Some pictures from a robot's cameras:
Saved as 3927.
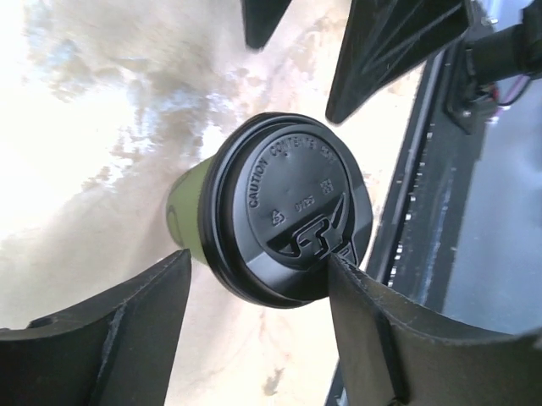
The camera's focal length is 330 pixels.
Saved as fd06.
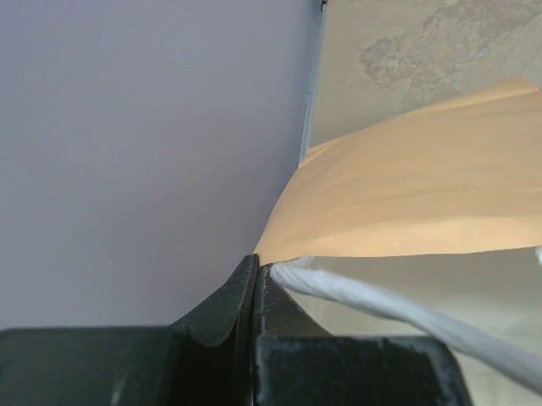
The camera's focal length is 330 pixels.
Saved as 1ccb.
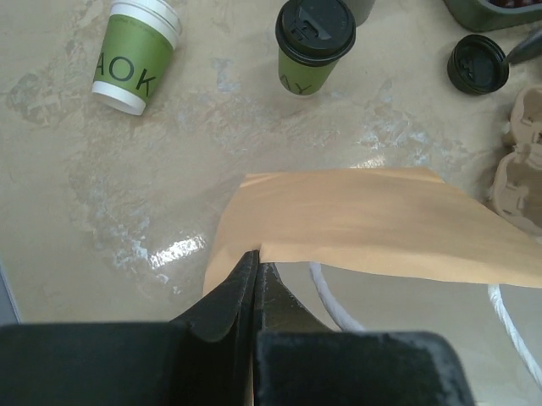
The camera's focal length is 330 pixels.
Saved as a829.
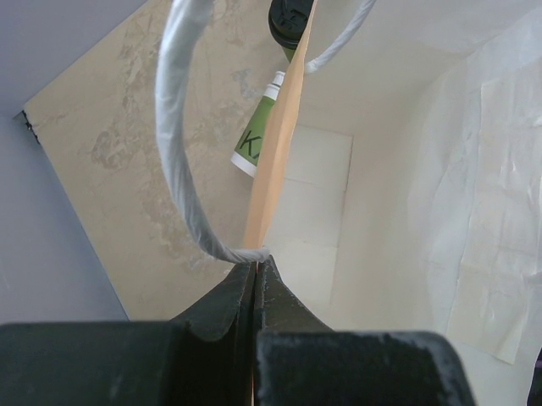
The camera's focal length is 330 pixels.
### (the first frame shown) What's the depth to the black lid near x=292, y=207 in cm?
About 14 centimetres

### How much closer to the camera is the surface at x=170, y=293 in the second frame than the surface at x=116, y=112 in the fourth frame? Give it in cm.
22 centimetres

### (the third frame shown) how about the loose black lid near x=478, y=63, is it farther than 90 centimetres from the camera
No

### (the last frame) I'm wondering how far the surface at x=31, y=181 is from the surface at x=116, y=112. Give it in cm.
About 18 centimetres

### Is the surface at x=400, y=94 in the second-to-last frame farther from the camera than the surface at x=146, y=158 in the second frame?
Yes

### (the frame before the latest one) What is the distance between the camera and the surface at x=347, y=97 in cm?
About 48 centimetres

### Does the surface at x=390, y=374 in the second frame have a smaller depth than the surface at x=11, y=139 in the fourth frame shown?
Yes

